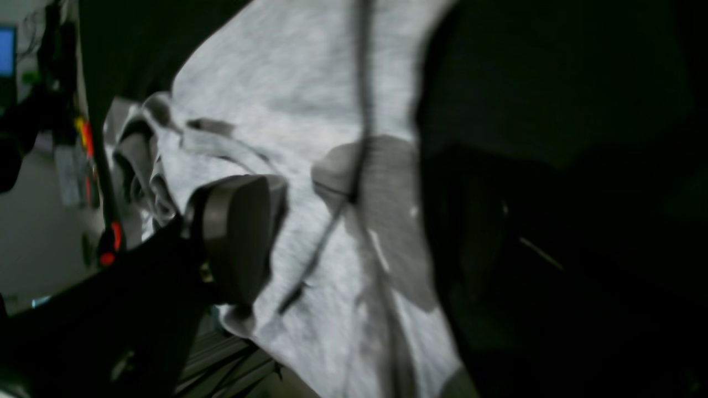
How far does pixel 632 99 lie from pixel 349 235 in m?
0.109

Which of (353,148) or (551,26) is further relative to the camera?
(353,148)

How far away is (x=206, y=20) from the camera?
0.733 feet

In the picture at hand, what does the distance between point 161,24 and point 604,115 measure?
0.337 metres

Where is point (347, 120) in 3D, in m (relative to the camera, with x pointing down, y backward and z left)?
(-0.038, -0.146, 0.003)

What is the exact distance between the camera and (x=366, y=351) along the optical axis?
0.143 meters

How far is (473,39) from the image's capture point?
0.366 feet

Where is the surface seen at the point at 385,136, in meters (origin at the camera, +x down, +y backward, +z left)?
(-0.029, -0.140, -0.015)

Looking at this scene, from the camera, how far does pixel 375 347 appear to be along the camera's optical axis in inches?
5.58

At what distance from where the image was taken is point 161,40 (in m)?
0.277

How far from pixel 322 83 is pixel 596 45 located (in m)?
0.108

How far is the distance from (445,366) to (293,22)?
0.184 m

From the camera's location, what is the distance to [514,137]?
107 millimetres

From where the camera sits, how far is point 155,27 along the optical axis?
0.934 ft

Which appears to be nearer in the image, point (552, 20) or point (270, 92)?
point (552, 20)

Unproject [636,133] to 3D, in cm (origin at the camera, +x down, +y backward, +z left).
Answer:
(-1.9, -8.6, -8.2)

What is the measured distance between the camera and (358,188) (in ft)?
0.468

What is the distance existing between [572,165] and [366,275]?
9.0 cm

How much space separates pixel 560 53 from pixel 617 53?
15 mm

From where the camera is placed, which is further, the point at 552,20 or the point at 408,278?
the point at 408,278

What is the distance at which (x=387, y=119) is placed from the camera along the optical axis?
13.7cm
